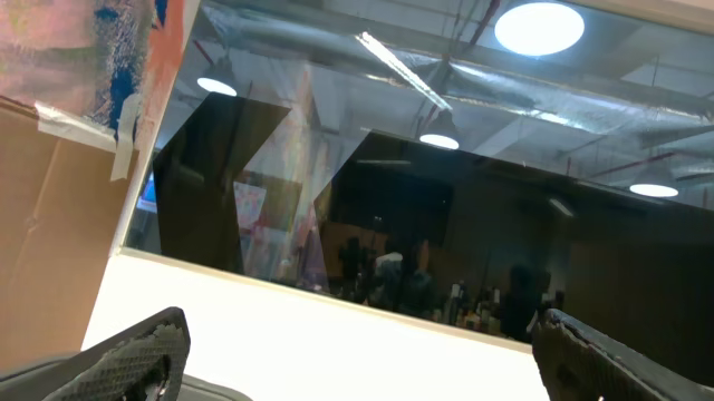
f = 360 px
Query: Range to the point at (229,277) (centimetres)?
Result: about 85.6 cm
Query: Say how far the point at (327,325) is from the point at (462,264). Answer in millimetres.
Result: about 353 mm
